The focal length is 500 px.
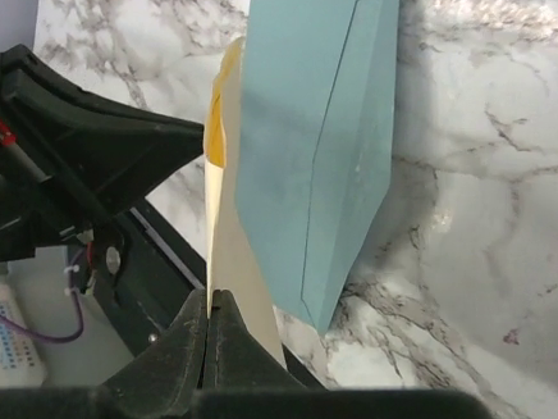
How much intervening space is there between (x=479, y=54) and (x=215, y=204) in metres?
0.18

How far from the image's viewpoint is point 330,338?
0.33m

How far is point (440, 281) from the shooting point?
275mm

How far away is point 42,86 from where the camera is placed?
0.26 m

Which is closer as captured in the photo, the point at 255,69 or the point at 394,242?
the point at 394,242

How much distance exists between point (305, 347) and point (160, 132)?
0.17m

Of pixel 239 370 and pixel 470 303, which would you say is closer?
pixel 239 370

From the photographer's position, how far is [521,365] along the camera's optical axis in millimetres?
247

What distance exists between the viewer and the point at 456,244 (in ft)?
0.88

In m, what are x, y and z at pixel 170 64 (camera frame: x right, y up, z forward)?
(-0.096, 0.128, 0.446)

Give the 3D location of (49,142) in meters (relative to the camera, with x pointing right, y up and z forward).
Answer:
(-0.124, 0.036, 0.262)

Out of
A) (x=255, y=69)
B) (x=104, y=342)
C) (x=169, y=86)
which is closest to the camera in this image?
(x=255, y=69)

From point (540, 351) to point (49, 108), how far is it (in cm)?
26.8

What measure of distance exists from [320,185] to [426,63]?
3.79 inches

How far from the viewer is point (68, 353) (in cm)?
65.0

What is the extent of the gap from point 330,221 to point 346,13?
126 millimetres

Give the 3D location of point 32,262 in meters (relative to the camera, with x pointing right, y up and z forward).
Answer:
(-0.377, -0.080, 0.735)

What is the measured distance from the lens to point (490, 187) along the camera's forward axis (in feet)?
0.84

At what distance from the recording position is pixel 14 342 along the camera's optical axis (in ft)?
2.32

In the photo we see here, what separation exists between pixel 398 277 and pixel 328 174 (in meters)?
0.08

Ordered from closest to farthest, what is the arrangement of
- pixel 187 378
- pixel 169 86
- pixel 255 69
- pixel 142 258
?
pixel 187 378, pixel 255 69, pixel 169 86, pixel 142 258

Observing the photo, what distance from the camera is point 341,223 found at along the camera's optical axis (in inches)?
12.61

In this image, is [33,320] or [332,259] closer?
[332,259]
